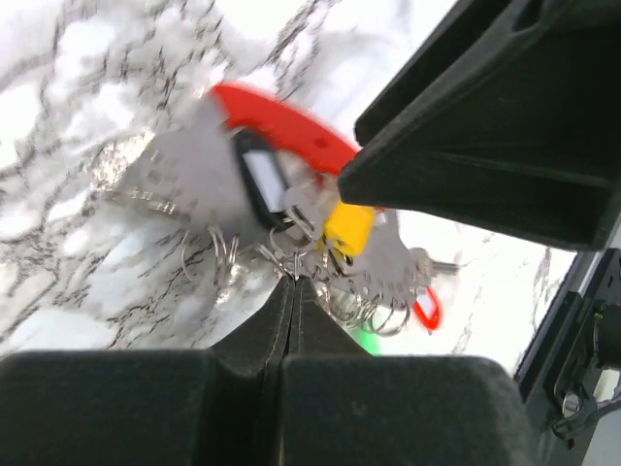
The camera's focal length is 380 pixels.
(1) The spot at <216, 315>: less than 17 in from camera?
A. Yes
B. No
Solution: A
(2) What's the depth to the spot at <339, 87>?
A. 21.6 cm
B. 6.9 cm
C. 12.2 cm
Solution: A
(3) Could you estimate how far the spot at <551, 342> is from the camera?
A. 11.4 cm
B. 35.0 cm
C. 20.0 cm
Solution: B
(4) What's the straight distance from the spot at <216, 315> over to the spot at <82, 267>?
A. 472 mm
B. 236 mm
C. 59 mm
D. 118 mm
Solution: C
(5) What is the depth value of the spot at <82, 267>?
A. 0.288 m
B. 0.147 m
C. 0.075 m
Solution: B
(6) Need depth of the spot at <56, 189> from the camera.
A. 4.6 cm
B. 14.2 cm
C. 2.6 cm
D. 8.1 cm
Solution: B
